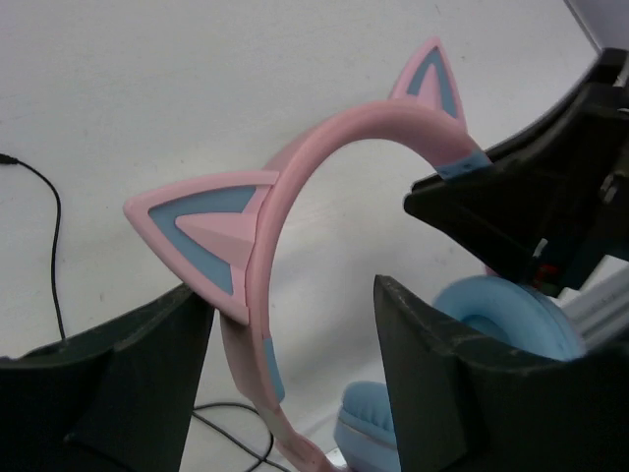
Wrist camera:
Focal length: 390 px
Report the depth value at the spot at pixel [386, 192]. I need it in cm. Use a full sentence.
Seen from the camera, the spot at pixel [386, 192] lies at a depth of 39.9 centimetres.
How far off is the pink cat-eared headband at [324, 147] from the spot at pixel [475, 312]? I need it in cm. Use a full sentence.
Measured point to point, the spot at pixel [475, 312] and the pink cat-eared headband at [324, 147] are 13.3 centimetres apart.
